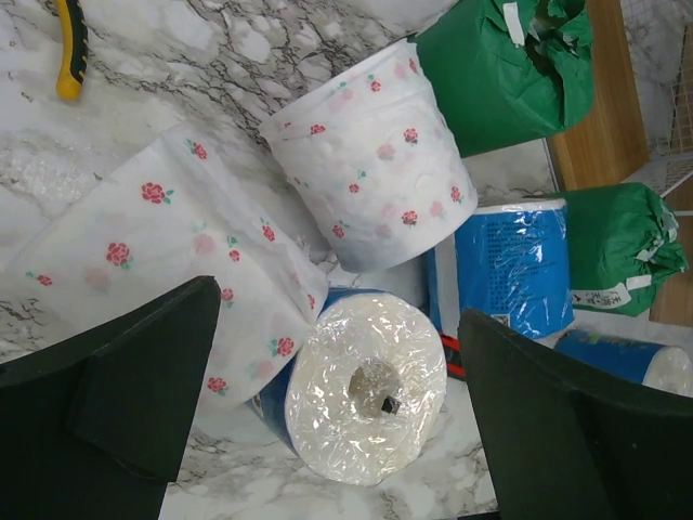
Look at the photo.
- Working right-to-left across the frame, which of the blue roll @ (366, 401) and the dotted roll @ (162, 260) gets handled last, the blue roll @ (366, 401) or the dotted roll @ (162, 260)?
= the dotted roll
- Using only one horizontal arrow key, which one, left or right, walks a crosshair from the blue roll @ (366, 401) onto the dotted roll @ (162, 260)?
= left
